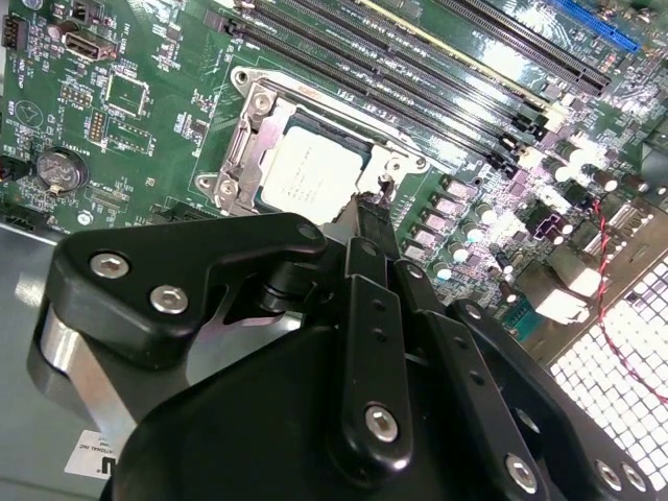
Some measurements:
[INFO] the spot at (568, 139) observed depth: 7.9 in
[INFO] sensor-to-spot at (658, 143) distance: 7.9 in
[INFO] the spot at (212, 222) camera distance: 3.8 in
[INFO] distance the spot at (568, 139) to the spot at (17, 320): 10.5 in
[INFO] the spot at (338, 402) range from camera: 2.6 in
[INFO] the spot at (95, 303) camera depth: 2.6 in
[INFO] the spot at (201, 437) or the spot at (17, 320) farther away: The spot at (17, 320)
